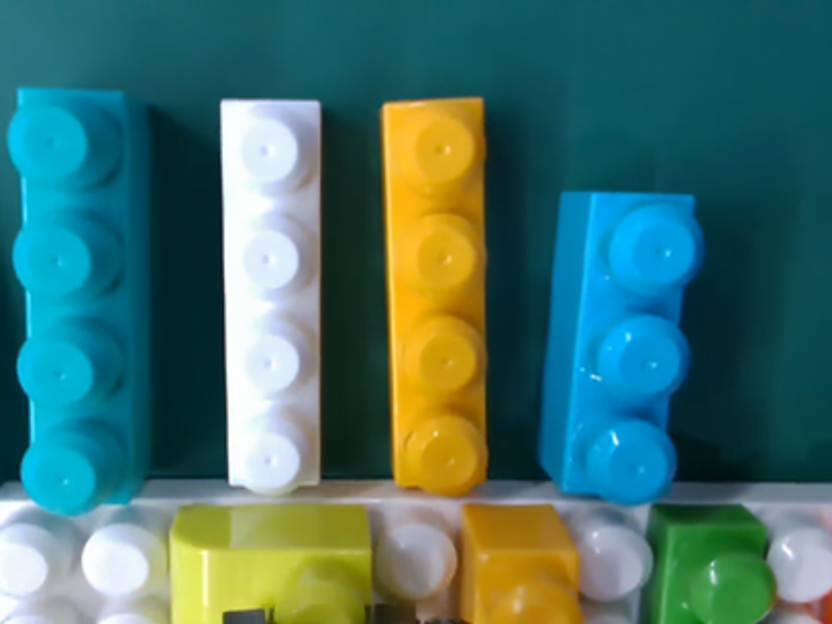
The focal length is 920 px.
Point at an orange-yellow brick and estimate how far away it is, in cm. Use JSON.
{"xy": [433, 131], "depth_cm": 27.2}
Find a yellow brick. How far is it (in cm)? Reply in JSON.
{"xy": [266, 557], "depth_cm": 26.7}
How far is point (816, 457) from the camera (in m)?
0.33
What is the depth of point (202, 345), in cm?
32.5
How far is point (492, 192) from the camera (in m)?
0.31
